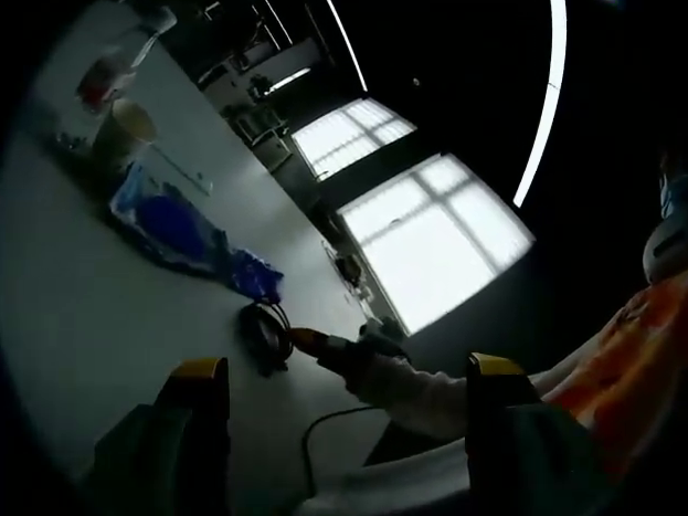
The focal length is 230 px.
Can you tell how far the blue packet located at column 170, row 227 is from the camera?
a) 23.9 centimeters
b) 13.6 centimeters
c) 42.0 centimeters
a
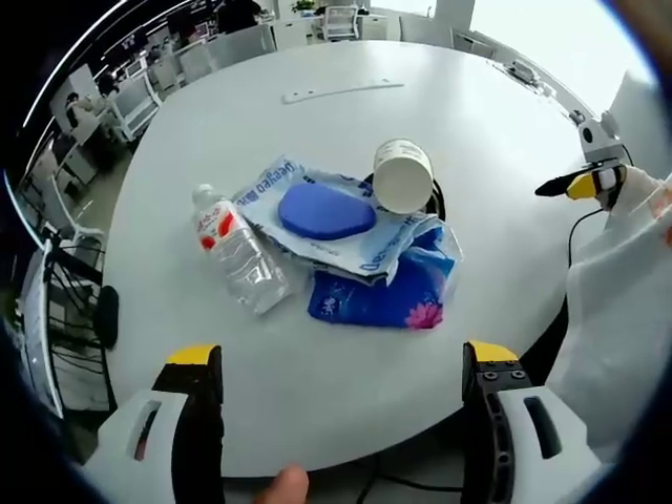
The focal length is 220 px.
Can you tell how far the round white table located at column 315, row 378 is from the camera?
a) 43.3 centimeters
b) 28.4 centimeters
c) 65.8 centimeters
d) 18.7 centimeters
d
